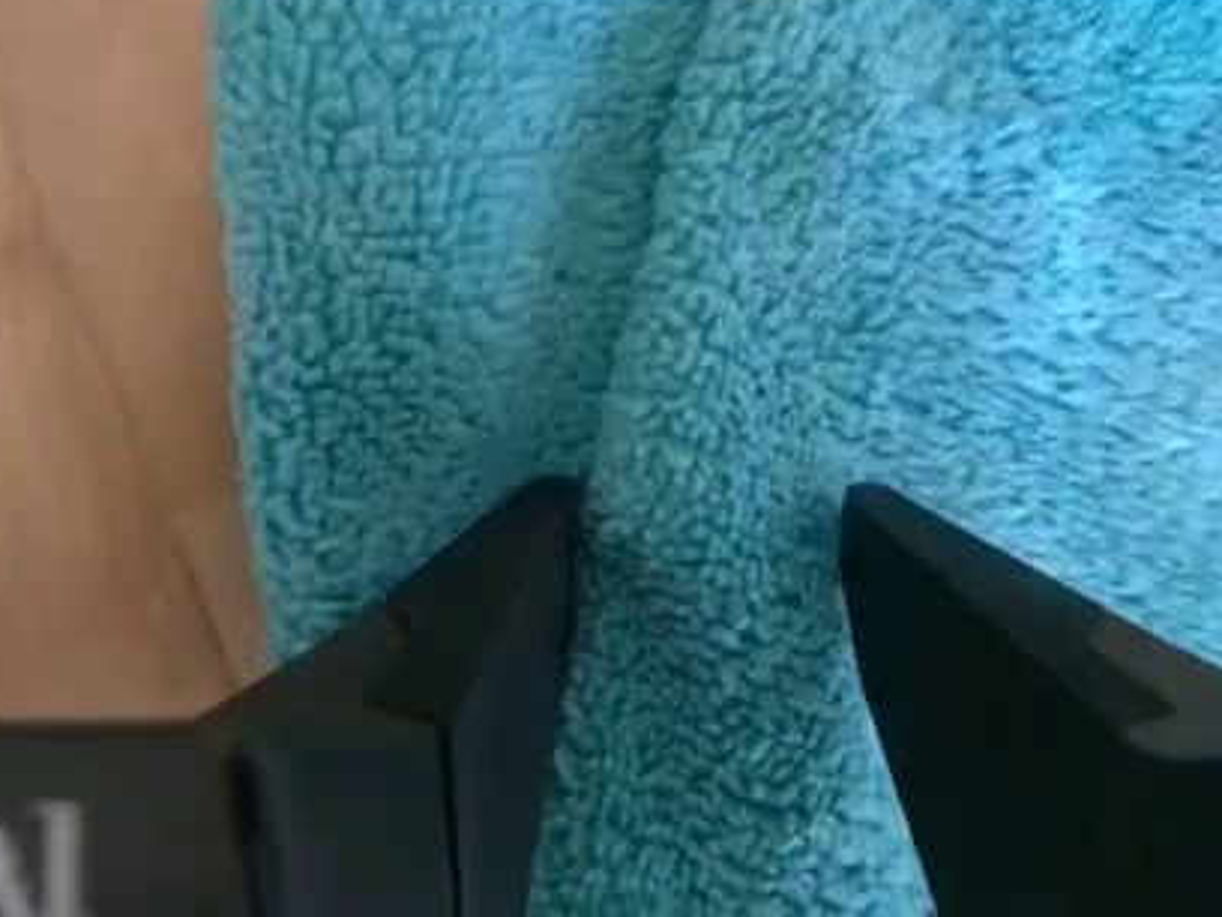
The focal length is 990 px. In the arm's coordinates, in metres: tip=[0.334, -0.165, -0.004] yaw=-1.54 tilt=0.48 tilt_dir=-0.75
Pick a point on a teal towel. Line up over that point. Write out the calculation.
Teal towel: at (926, 232)
Where the gripper would land: (720, 544)
Gap right in the image ≈ 0.026 m
Gap up in the image ≈ 0.035 m
Image right, in the arm's axes = (cos(yaw), sin(yaw)) = (cos(-1.54), sin(-1.54)) = (0.031, -1.000)
Image up, in the arm's axes = (-sin(yaw), cos(yaw)) = (1.000, 0.031)
Move = gap right × image right + gap up × image up = 0.026 × (0.031, -1.000) + 0.035 × (1.000, 0.031) = (0.036, -0.025) m
Goal = tip + move = (0.334, -0.165) + (0.036, -0.025) = (0.370, -0.190) m
Distance to move = √(0.036² + (-0.025)²) = 0.044 m
Lined up already (within 0.02 m)? 0.044 ≥ 0.02, so no
